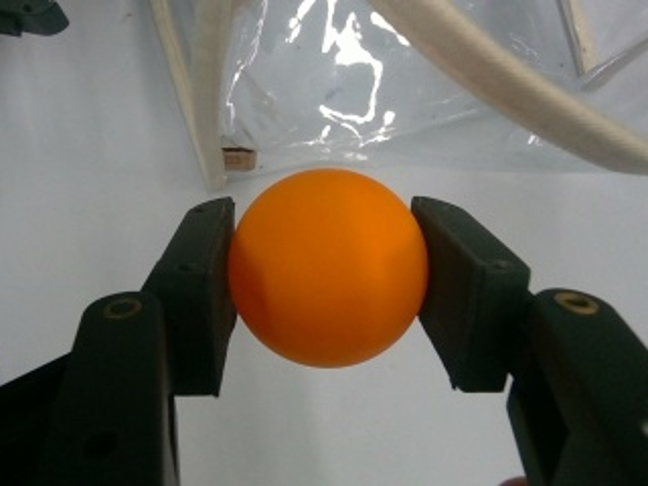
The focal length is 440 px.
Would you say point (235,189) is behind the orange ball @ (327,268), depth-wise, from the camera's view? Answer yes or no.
Yes.
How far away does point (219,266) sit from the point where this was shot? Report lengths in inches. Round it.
3 in from the camera.
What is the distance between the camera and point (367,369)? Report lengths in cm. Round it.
28 cm from the camera.
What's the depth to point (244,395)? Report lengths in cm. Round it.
28 cm.
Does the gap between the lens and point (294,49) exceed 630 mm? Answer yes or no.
No.
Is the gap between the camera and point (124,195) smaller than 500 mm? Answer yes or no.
Yes.
